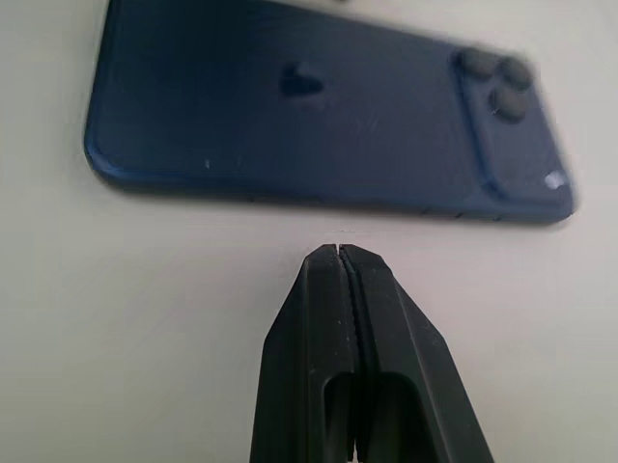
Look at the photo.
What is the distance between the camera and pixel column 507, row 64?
170 millimetres

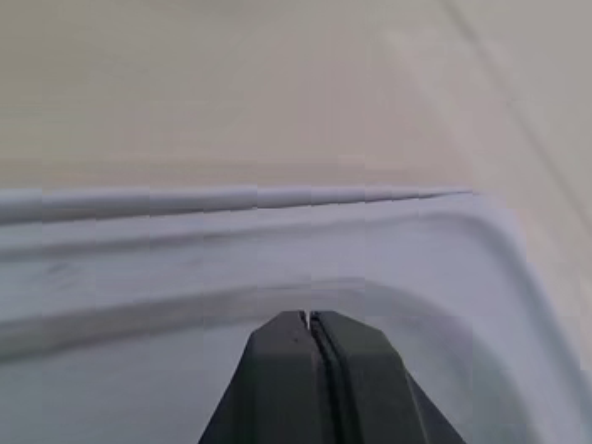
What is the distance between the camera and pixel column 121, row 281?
118 millimetres

